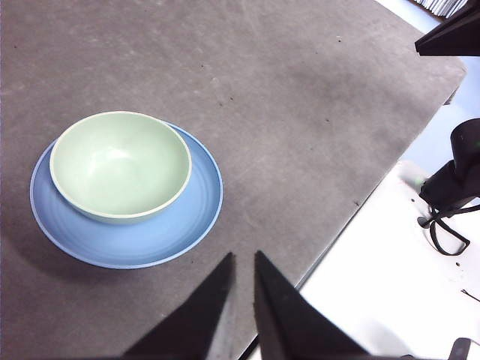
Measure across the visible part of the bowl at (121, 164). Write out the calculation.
Real span ~ 13.6 cm
Opposite edges: (77, 208), (164, 121)
Span in pixels = sqrt((164 - 77)**2 + (208 - 121)**2) = 123 px
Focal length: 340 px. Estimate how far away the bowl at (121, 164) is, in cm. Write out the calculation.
Depth = focal length * real span / span in pixels = 340 * 13.6 / 123 = 37.6 cm
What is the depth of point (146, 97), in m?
0.491
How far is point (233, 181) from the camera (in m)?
0.450
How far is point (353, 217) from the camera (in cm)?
47.3
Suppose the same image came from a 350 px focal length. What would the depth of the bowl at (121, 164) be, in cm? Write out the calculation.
Depth = focal length * real span / span in pixels = 350 * 13.6 / 123 = 38.7 cm
